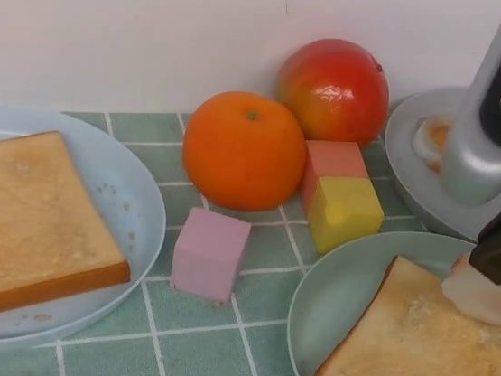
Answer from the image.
<question>Reading the objects left to right like words in a sentence, does the fried egg at pixel x=497, y=305 come before or after the red fruit at pixel x=332, y=90?
a: after
b: before</question>
<answer>a</answer>
<question>If the image were flipped so that up becomes down, which side of the fried egg at pixel x=497, y=305 would the red fruit at pixel x=332, y=90 be on, right or left?
a: right
b: left</question>
<answer>b</answer>
<question>In a horizontally flipped, selfie-style version of this photo, is the green plate at pixel x=334, y=312 on the right or left?
a: right
b: left</question>
<answer>b</answer>
